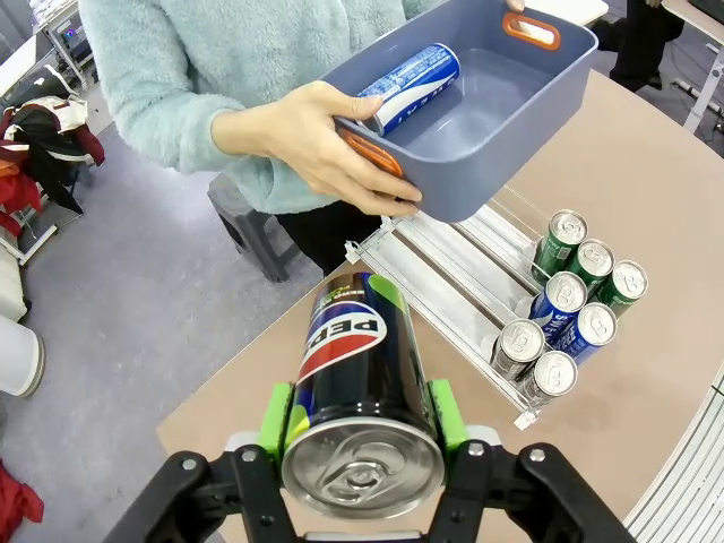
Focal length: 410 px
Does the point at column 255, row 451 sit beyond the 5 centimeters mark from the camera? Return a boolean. True
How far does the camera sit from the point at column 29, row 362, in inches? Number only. 62.0
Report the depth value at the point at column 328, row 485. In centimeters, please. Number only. 10.8
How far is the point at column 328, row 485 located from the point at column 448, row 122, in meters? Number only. 0.421
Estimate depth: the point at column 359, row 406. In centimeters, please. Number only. 10.6
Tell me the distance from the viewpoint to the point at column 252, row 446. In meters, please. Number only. 0.102
